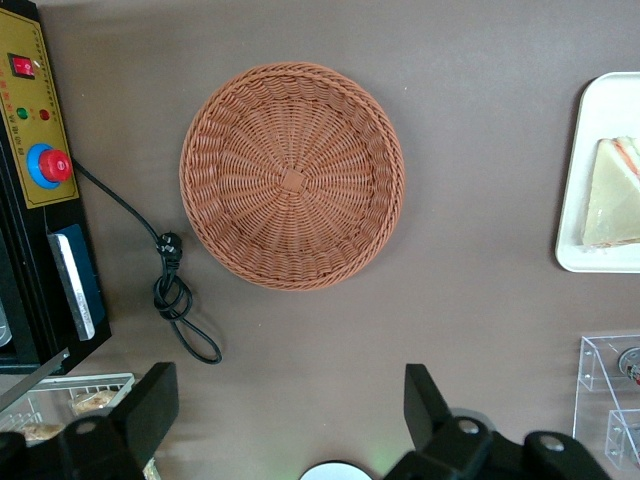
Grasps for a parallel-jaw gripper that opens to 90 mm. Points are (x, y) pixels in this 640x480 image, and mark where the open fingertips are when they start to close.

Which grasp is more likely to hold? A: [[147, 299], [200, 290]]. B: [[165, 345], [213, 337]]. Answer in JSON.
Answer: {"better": "A", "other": "slips"}

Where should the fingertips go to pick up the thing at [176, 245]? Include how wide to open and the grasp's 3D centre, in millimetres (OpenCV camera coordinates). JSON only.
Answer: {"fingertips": [[151, 280], [199, 305]], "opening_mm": 83, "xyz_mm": [-230, 75, 606]}

